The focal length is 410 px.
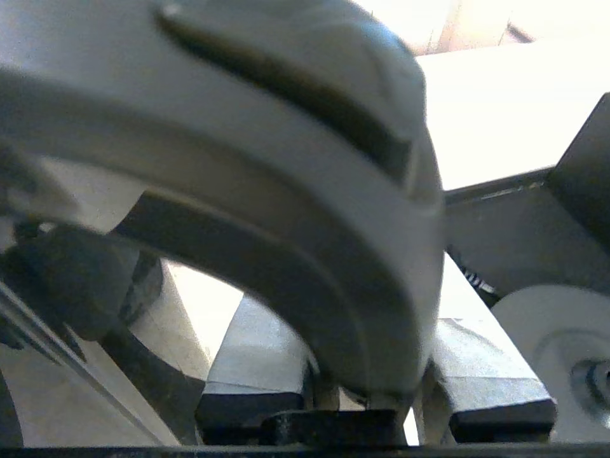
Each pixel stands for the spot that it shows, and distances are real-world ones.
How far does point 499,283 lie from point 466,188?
81 millimetres

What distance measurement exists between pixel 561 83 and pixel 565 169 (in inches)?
7.58

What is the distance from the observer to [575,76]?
1.539 ft

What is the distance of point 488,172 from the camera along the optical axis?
0.36 metres

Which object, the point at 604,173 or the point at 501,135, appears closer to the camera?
the point at 604,173

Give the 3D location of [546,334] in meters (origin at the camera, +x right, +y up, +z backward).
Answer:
(0.138, -0.060, -0.232)

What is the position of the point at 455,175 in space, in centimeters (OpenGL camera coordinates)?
(12.9, 4.6, -35.5)

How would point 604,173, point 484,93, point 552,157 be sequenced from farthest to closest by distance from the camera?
point 484,93
point 552,157
point 604,173

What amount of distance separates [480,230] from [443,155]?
0.327ft

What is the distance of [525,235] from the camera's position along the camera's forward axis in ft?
0.98

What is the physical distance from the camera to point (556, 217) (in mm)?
309

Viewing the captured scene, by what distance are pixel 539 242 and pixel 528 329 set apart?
8.6 cm

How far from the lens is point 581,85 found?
45.7cm

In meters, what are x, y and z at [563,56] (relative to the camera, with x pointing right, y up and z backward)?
(0.316, 0.211, -0.501)

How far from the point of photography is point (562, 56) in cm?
50.1

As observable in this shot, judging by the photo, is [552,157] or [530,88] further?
[530,88]

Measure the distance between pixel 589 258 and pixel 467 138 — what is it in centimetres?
15.6

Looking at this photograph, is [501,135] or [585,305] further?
[501,135]

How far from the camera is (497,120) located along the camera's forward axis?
41.0cm

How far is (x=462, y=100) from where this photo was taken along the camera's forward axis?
0.43 m

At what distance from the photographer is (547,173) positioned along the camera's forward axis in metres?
0.34

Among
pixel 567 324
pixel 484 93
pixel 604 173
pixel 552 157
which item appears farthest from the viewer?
pixel 484 93

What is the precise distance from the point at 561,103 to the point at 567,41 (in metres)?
0.16
